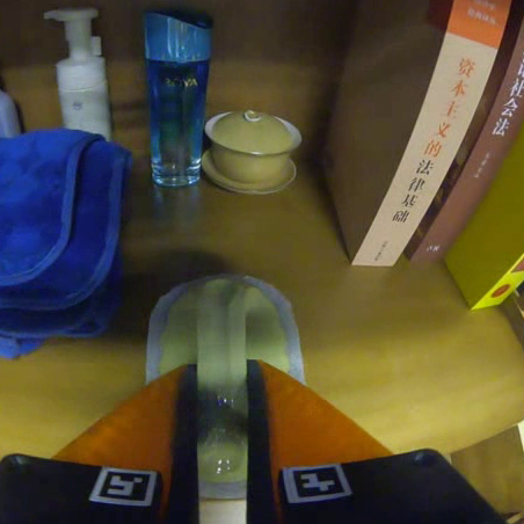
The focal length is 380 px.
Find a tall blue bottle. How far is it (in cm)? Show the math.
Position in the image: (176, 97)
Endpoints: (147, 99), (205, 99)
Size in the image = 205 - 147 = 58 px
True size ≈ 4.7 cm
Depth = focal length · true size / size in the image = 380 · 4.7 / 58 = 30.8 cm
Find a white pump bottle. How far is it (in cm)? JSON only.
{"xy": [84, 78], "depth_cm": 28.6}
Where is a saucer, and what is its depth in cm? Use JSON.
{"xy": [255, 188], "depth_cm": 34.1}
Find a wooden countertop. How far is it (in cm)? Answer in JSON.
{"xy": [393, 346], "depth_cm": 23.3}
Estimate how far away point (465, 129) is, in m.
0.20
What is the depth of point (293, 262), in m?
0.29
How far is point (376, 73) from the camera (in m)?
0.25
